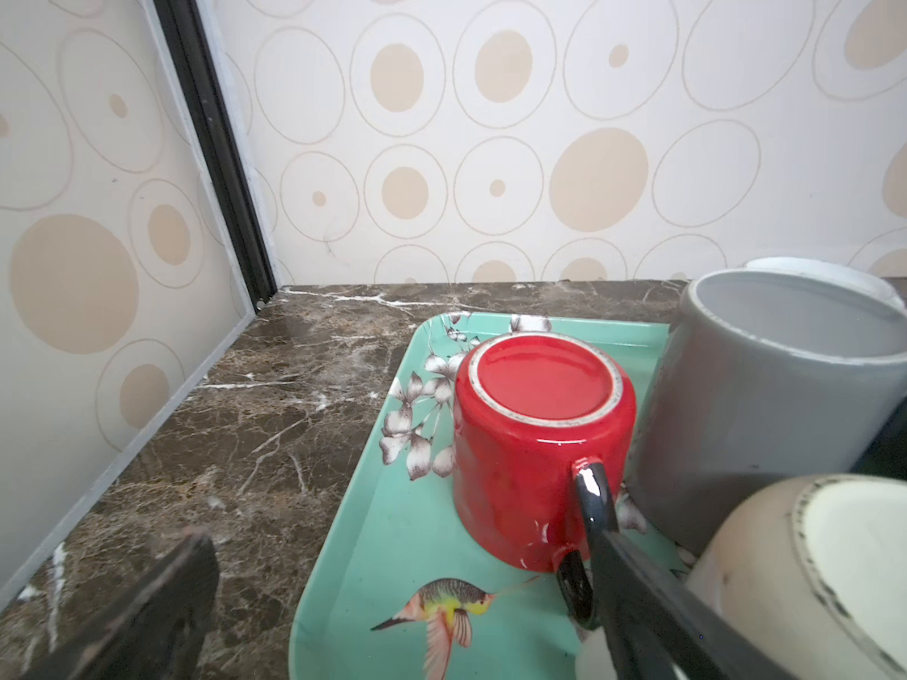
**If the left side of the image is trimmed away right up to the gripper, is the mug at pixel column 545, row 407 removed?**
No

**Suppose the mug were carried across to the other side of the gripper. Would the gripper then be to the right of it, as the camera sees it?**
Yes

